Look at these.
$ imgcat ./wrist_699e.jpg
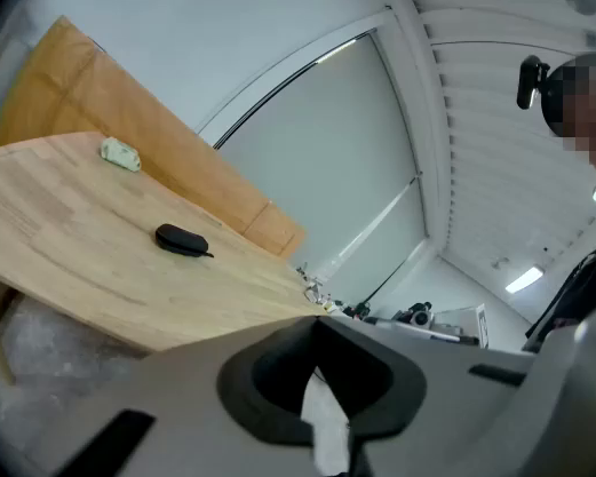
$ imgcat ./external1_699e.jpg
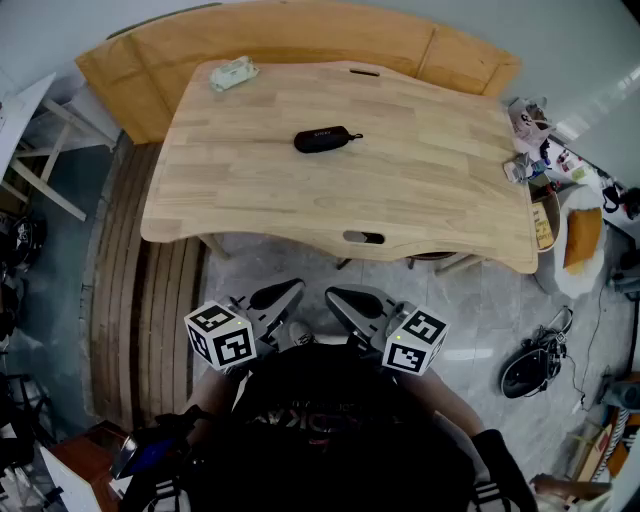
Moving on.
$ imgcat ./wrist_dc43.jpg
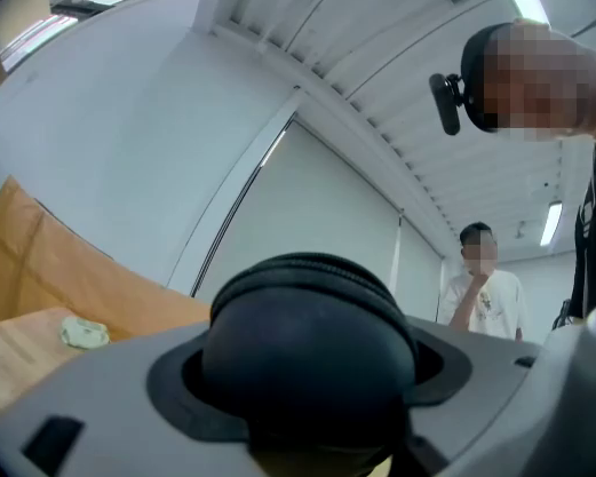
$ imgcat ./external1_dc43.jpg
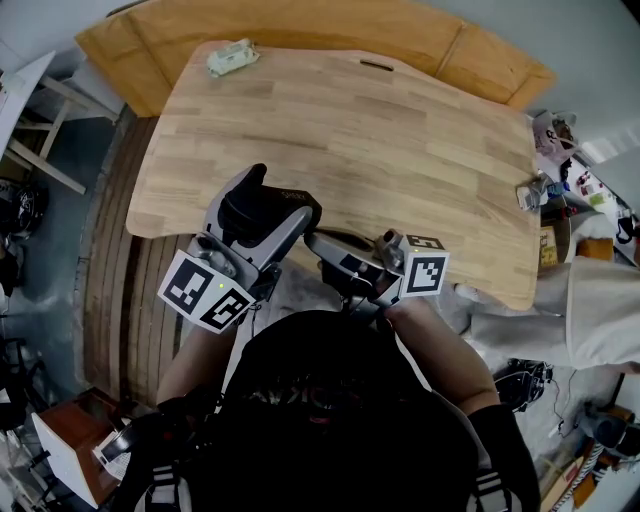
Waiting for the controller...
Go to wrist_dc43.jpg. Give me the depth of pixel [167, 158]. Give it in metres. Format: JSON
{"estimate_m": 0.68}
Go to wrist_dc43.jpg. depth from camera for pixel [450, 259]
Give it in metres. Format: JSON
{"estimate_m": 2.73}
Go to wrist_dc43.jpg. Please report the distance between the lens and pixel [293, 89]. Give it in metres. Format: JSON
{"estimate_m": 1.19}
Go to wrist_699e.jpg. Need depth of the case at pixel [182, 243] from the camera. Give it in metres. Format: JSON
{"estimate_m": 0.42}
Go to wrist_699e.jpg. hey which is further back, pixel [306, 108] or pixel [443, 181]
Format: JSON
{"estimate": "pixel [443, 181]"}
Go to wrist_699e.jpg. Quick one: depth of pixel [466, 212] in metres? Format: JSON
{"estimate_m": 2.01}
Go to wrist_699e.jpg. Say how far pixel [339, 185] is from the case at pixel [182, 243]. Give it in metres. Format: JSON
{"estimate_m": 1.32}
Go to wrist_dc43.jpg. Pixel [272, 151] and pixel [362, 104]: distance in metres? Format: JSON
{"estimate_m": 1.03}
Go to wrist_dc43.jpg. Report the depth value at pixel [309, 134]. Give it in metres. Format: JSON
{"estimate_m": 1.43}
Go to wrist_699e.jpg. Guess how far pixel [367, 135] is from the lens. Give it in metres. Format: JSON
{"estimate_m": 1.30}
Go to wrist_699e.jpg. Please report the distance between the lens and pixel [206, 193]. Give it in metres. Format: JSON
{"estimate_m": 0.81}
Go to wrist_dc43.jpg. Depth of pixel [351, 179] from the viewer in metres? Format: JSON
{"estimate_m": 1.63}
